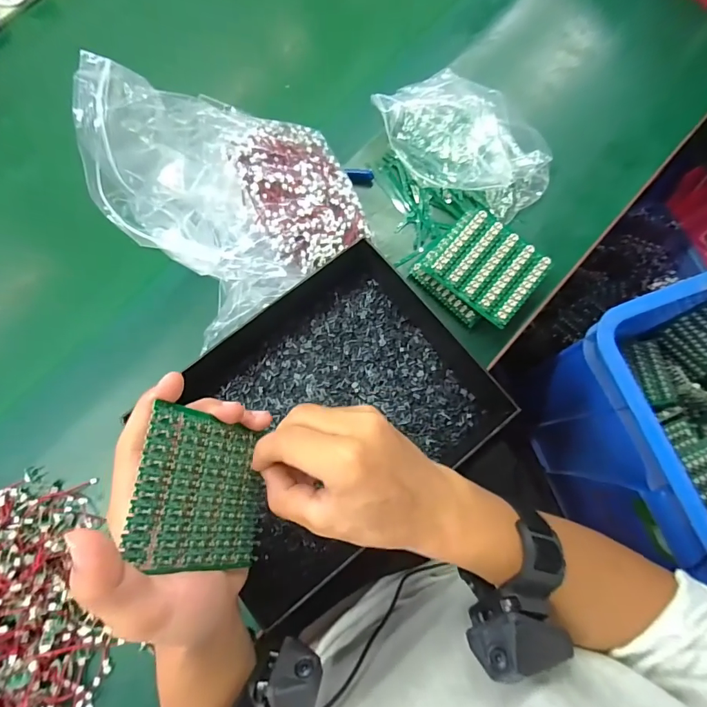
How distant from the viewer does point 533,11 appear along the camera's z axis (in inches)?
21.62

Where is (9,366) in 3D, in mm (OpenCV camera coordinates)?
(-655, 25, 806)

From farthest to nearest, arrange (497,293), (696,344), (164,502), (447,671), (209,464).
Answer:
(696,344)
(497,293)
(447,671)
(209,464)
(164,502)

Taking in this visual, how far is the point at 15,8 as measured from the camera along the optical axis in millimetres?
527

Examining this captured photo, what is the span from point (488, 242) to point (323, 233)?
0.506ft

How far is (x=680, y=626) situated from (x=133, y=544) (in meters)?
0.32

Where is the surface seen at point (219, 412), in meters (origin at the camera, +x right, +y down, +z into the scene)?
(-0.078, 0.034, 0.247)

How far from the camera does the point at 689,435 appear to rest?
50.9cm

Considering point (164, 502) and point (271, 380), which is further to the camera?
point (271, 380)

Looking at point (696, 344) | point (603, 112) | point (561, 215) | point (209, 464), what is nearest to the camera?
point (209, 464)

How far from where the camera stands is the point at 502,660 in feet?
0.74

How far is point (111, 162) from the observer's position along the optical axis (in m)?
0.25

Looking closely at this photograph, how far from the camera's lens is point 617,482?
1.701 ft

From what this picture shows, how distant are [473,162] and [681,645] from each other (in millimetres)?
413

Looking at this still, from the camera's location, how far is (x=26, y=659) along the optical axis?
12.68 inches

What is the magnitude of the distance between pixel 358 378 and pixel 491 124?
29.7 cm

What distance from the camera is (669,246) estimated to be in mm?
862

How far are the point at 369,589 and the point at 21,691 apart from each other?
0.34m

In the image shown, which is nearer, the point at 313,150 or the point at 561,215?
the point at 313,150

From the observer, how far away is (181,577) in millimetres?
207

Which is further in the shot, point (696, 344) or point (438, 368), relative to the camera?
point (696, 344)

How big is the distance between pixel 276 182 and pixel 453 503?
0.28 metres

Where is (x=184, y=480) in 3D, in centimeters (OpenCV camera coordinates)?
(-9.0, 6.8, 22.5)
